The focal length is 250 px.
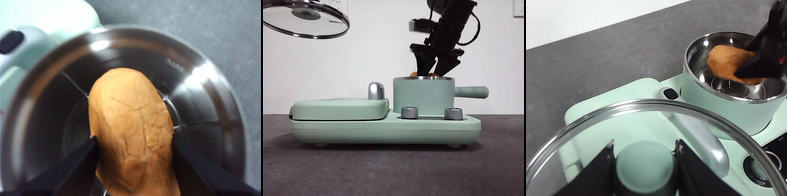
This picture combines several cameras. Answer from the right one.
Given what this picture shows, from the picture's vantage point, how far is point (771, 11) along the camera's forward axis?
1.049ft

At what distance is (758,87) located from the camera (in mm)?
404

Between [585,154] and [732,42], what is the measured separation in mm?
294

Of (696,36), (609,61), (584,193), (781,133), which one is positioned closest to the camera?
(584,193)

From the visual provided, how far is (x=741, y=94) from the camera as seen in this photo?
0.384 m

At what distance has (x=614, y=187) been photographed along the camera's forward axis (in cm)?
10.9

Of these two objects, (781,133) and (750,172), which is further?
(781,133)

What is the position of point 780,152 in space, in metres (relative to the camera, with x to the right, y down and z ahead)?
(0.179, 0.079, 0.368)

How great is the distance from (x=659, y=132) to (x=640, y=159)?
0.783 ft

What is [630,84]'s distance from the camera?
417 mm

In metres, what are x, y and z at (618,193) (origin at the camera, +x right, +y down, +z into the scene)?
(-0.017, 0.041, 0.107)

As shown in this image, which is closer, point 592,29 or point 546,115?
point 546,115

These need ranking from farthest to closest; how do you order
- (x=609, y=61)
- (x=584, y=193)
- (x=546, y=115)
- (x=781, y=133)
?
(x=609, y=61) > (x=546, y=115) > (x=781, y=133) > (x=584, y=193)

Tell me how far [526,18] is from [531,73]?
13.1 cm

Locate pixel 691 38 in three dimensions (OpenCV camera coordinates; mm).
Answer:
(93, -158, 651)

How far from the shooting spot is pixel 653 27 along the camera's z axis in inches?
26.77

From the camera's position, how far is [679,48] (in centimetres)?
62.3

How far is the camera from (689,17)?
718mm

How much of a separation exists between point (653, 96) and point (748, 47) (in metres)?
0.163

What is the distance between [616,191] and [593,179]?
0.025 metres

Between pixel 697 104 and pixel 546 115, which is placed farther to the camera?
pixel 546 115

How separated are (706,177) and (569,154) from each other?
0.936 feet

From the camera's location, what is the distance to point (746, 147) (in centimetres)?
16.5
